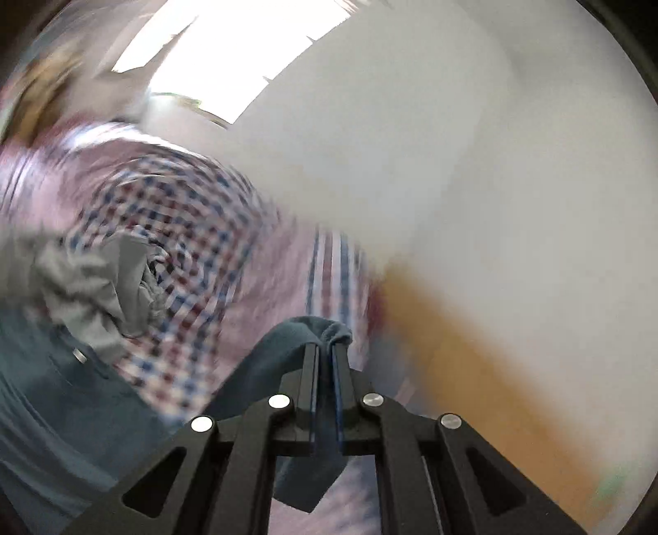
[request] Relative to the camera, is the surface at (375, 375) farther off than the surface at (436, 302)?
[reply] No
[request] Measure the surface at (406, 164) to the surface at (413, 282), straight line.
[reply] 24.1 inches
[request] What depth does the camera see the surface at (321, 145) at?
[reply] 41.2 inches
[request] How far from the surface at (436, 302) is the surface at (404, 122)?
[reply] 35.9 inches
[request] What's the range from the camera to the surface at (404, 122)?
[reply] 41.6 inches
